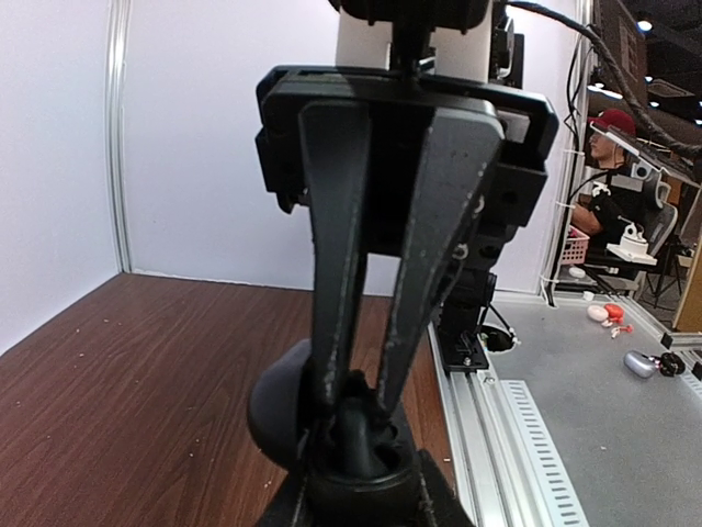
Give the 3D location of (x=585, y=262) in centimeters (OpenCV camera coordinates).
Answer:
(73.4, -3.9, 105.5)

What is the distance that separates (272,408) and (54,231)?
2.559 ft

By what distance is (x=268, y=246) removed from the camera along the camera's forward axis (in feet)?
2.554

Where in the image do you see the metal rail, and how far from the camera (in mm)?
[548, 439], 373 mm

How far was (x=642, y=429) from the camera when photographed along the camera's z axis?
0.367 m

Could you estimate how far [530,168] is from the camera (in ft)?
0.392

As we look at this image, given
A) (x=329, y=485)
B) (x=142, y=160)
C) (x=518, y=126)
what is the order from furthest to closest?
(x=142, y=160) > (x=518, y=126) > (x=329, y=485)

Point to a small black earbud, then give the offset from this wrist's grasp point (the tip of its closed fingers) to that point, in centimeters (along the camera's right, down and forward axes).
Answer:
(357, 428), offset (-0.2, -2.2, -2.4)

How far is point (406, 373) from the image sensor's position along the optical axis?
7.6 centimetres

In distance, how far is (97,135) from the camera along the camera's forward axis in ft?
2.136

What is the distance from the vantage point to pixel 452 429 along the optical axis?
40.0 centimetres

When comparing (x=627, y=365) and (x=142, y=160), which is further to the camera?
(x=142, y=160)

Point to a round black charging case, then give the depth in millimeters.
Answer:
[368,478], 61 millimeters

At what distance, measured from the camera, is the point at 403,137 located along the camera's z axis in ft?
0.343

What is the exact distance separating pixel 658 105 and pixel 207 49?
5.816m

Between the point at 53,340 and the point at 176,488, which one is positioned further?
the point at 53,340

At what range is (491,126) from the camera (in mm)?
90

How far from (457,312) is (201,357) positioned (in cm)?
39.4

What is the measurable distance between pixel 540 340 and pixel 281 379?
0.621 meters

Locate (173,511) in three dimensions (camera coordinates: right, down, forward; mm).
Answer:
(-172, 217, 263)
